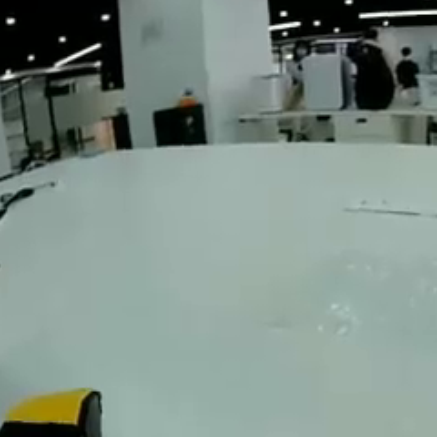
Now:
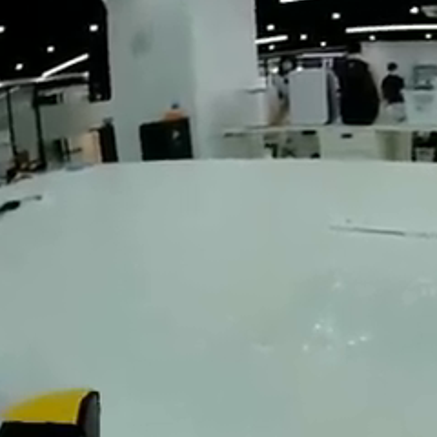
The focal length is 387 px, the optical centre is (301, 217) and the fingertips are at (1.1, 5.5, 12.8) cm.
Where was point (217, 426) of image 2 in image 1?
[226, 412]
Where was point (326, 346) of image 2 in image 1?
[338, 329]
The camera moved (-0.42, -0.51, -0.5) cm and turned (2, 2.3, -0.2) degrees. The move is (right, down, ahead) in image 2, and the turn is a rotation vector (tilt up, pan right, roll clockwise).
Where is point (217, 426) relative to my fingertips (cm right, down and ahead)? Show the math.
In image 1: (226, 412)
Lens distortion: too large to triangulate
Depth ≈ 23.8 cm
Right of the camera ≈ -5.8 cm
Down from the camera ≈ 14.6 cm
From the fingertips = (right, down, depth) - fingertips = (-5.8, 14.6, 23.8) - (1.1, 5.5, 12.8) = (-6.9, 9.1, 11.0) cm
Between the fingers? no
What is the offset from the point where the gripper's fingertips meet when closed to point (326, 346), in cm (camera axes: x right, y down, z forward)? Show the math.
In image 1: (338, 329)
Lens distortion: small
Without the rotation = (338, 329) rotated by (-2, -2.3, 0.2) degrees = (322, 344)
Shift in x = 322 - 326 = -4 px, too small to triangulate
Depth ≈ 32.8 cm
Right of the camera ≈ 2.3 cm
Down from the camera ≈ 11.3 cm
From the fingertips = (right, down, depth) - fingertips = (2.3, 11.3, 32.8) - (1.1, 5.5, 12.8) = (1.2, 5.8, 20.0) cm
Between the fingers? no
